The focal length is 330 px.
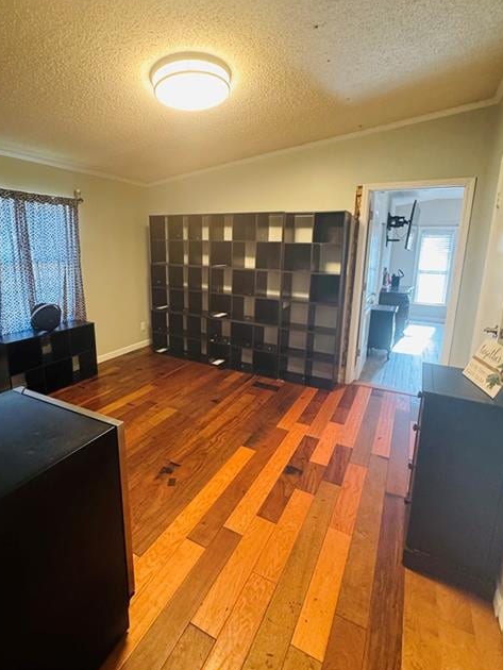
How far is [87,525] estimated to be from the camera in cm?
106

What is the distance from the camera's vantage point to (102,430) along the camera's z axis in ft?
3.53

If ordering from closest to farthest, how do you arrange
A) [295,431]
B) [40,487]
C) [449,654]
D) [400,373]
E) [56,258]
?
[40,487], [449,654], [295,431], [56,258], [400,373]

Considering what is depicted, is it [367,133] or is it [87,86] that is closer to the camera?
[87,86]

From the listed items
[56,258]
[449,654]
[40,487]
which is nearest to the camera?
[40,487]

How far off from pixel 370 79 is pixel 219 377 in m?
3.05

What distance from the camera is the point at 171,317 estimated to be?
4.45 m

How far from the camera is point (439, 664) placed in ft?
4.39

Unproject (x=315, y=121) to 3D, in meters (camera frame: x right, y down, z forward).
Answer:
(0.57, -1.92, 2.81)

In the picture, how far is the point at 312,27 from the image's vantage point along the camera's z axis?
1579mm

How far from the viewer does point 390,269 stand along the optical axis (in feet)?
23.1

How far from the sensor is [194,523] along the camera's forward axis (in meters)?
1.88

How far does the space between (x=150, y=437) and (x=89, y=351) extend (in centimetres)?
159

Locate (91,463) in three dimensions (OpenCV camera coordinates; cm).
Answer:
(-49, 39, 103)

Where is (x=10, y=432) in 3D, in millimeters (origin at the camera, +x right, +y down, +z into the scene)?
(-759, 300, 1034)

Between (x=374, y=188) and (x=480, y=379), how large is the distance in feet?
7.78

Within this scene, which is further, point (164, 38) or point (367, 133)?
point (367, 133)

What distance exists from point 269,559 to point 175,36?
2686mm

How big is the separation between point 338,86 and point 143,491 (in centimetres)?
302

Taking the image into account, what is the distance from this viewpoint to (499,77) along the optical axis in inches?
89.0

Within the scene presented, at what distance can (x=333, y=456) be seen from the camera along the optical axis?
2.50 m

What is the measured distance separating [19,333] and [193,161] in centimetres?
261
